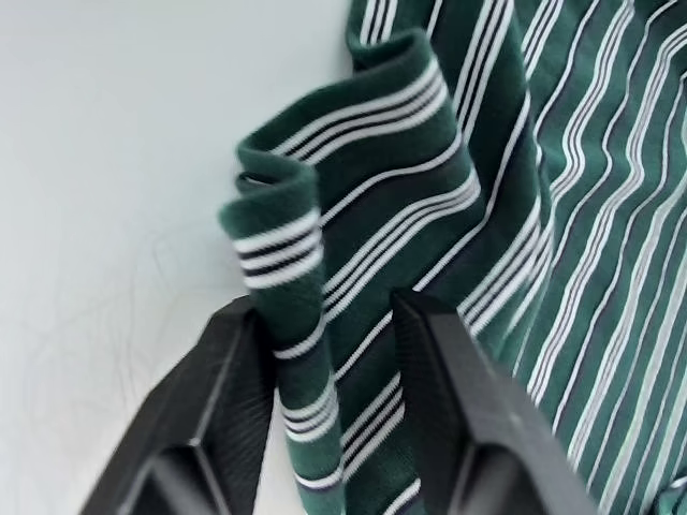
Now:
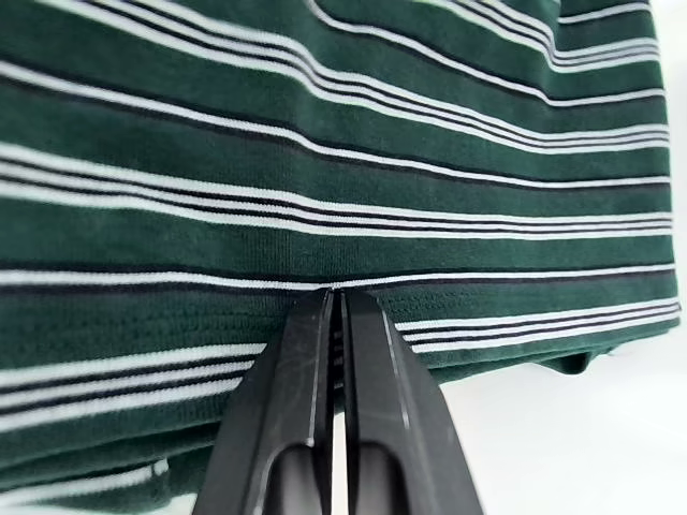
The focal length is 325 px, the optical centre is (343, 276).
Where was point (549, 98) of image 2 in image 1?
out of view
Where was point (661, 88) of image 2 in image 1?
out of view
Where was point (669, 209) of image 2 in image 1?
out of view
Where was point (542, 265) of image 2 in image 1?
out of view
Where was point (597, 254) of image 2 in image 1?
out of view
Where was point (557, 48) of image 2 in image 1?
out of view
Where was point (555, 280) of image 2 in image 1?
out of view
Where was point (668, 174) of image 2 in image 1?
out of view
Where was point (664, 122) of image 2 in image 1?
out of view
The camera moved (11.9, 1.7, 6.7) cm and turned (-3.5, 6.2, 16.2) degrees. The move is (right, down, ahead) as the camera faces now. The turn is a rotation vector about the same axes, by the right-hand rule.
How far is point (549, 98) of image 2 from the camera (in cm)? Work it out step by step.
Same point in image 1: out of view, so can't triangulate
Estimated depth ~ 15.3 cm
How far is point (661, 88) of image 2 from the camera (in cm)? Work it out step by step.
Same point in image 1: out of view, so can't triangulate
Estimated depth ~ 15.4 cm
